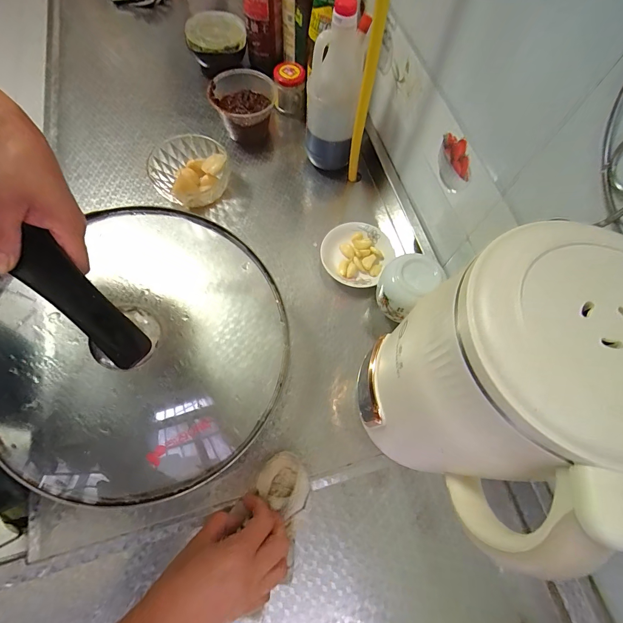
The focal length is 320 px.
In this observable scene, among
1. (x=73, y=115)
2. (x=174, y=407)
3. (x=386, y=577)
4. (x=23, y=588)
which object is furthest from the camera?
(x=386, y=577)

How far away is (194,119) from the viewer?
1.952 feet

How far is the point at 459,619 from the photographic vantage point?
2.054 feet

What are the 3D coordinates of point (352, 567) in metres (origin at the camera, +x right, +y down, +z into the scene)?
(0.084, 0.517, 0.656)

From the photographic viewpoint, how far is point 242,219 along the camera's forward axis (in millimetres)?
530

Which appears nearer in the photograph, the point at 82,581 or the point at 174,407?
the point at 82,581

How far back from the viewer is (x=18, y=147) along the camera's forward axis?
0.27m

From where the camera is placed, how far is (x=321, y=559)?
2.164ft

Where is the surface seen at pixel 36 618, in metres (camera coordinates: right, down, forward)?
(-0.278, 0.310, 0.328)

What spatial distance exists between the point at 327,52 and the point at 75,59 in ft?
6.04

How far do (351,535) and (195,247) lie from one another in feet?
2.16

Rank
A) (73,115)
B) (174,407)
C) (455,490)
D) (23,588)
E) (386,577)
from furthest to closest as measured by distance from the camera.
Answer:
(386,577)
(73,115)
(174,407)
(23,588)
(455,490)

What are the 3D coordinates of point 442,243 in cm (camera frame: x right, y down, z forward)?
(18.3, -9.5, 45.4)

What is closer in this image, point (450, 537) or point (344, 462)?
point (344, 462)

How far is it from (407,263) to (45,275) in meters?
0.38

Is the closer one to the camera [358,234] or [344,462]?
[344,462]

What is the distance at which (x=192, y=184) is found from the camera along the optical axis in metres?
0.50

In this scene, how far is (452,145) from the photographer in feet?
1.25

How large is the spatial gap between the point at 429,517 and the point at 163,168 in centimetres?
84.9

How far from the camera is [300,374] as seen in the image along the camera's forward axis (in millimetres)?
437

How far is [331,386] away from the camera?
435 mm

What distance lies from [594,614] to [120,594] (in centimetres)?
47.4

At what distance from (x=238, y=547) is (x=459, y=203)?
1.445 feet
